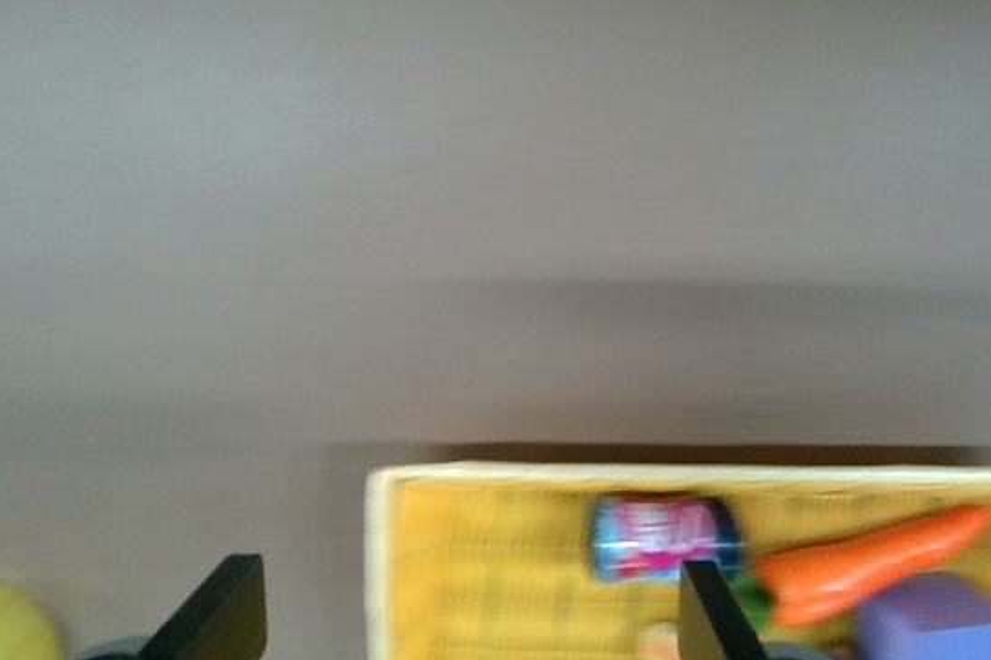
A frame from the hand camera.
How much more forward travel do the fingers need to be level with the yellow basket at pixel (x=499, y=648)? About 0.251m along the axis.
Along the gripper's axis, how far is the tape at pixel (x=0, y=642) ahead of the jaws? About 0.245m along the axis.
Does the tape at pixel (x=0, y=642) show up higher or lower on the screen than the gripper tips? In the picture, the tape at pixel (x=0, y=642) appears lower than the gripper tips.
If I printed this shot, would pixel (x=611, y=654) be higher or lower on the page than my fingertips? In the shot, pixel (x=611, y=654) appears lower than the fingertips.
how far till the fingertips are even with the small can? The small can is 0.203m ahead.
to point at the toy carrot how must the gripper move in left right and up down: 0.179m to the right and 0.116m down, roughly.
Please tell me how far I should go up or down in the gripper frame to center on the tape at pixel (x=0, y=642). The gripper should go 0.166m down.
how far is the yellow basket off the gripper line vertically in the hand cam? Roughly 0.174m down.
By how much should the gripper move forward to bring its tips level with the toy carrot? Approx. 0.220m.
